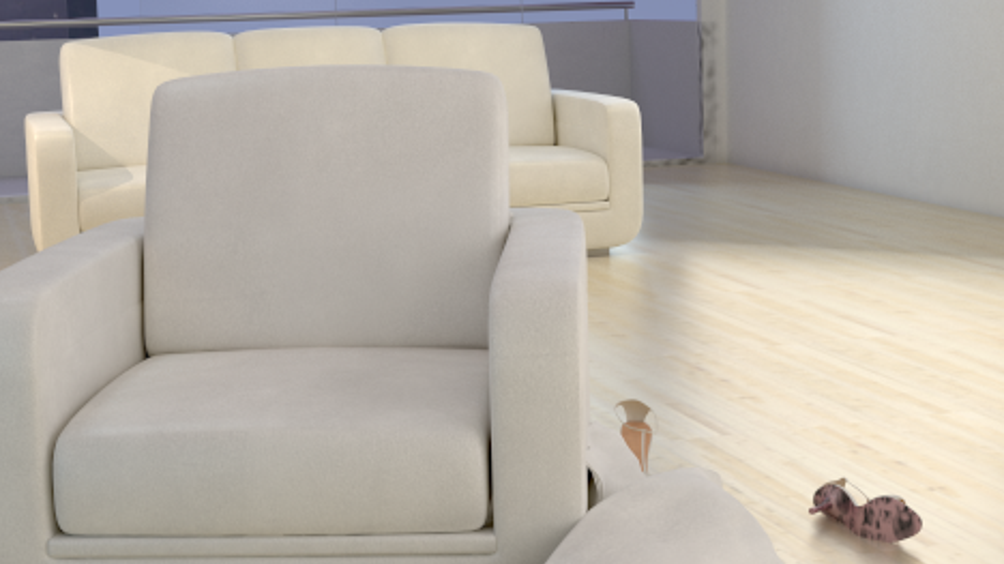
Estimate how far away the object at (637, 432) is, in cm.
379.2
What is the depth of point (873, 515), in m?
3.385
